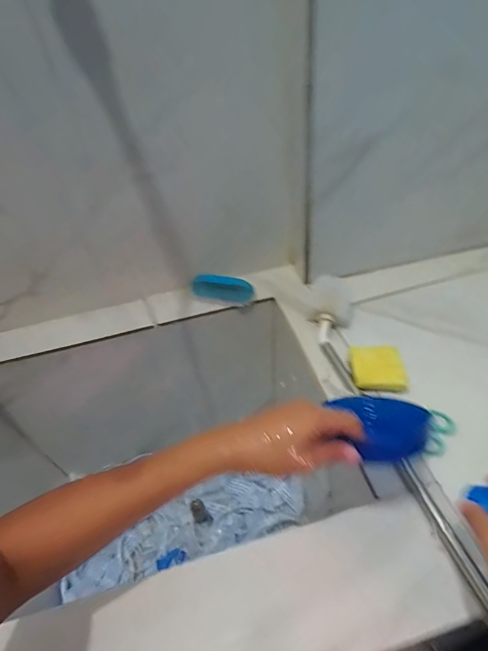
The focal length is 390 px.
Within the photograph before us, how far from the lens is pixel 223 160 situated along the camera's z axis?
2.489ft

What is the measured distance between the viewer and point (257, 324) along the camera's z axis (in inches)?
31.31

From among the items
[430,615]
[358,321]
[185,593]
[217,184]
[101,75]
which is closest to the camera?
[430,615]

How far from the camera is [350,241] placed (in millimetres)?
729

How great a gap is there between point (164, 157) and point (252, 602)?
64.2 cm

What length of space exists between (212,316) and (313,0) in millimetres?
486

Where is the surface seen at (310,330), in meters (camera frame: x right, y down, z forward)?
(0.130, 0.009, 0.763)

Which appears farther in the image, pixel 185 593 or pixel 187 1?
pixel 187 1

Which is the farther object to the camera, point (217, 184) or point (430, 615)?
point (217, 184)

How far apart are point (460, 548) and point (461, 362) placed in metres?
0.321

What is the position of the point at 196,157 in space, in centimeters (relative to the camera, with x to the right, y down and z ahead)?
(-8.5, -30.5, 71.4)

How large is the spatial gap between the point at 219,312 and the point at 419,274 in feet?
1.278

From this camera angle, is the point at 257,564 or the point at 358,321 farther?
the point at 358,321

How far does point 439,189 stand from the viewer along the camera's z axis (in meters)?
0.686

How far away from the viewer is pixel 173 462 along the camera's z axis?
33.5 cm

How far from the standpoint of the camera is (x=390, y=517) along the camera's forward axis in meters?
0.453

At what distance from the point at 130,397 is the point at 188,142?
1.652 feet

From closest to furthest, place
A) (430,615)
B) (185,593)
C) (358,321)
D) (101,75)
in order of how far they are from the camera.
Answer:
(430,615) < (185,593) < (101,75) < (358,321)

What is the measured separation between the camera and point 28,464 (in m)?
0.728

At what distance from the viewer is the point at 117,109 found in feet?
1.899

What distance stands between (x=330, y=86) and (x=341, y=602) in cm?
62.4

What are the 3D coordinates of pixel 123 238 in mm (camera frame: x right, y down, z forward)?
(-221, -159, 720)

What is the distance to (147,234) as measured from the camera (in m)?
0.762
